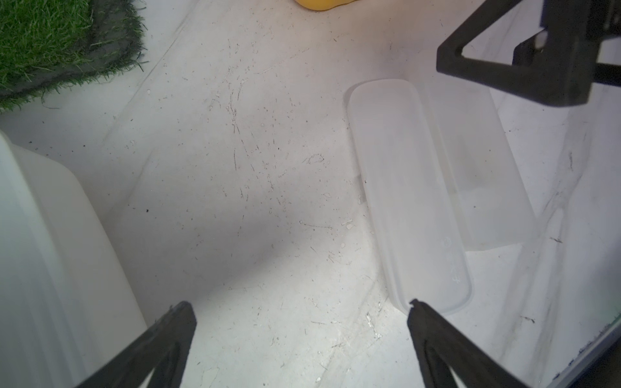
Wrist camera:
Q: What's the distance from the claw tips to the frosted white pencil case at pixel (408, 198)?
A: 17.1cm
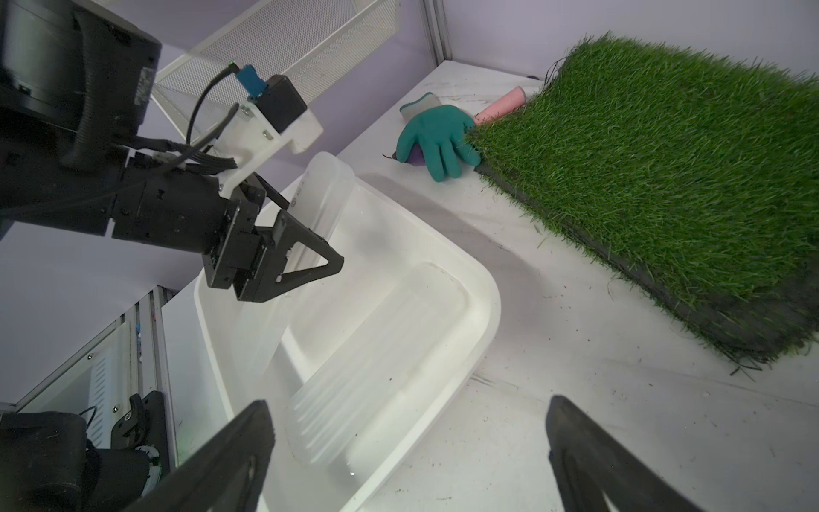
Q: What's the distance from the claw tips to the teal glove at pixel (437, 133)?
A: 41.8cm
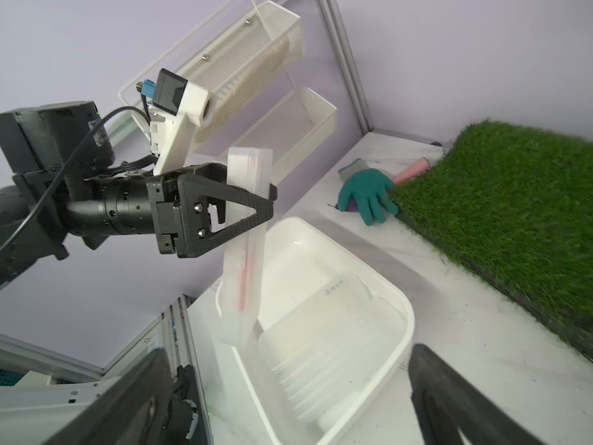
Q: What's the distance from the claw tips to the held frosted case at pixel (245, 246)?
A: 15.6cm
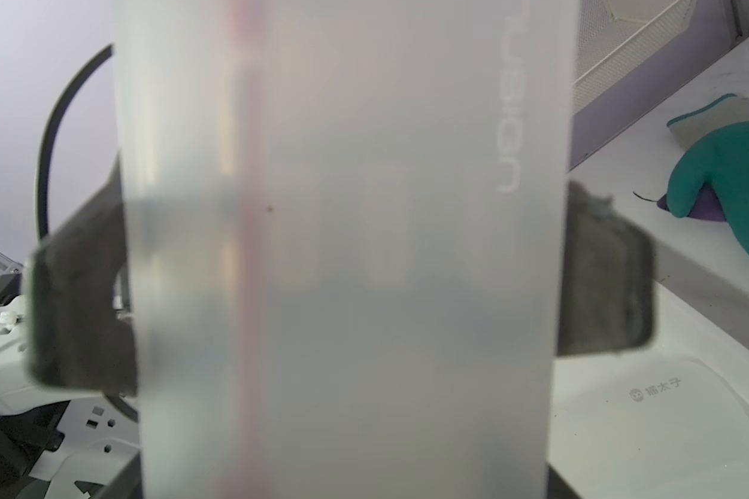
Q: What's the distance from the claw tips to the white box at pixel (698, 426)?
A: 36.7cm
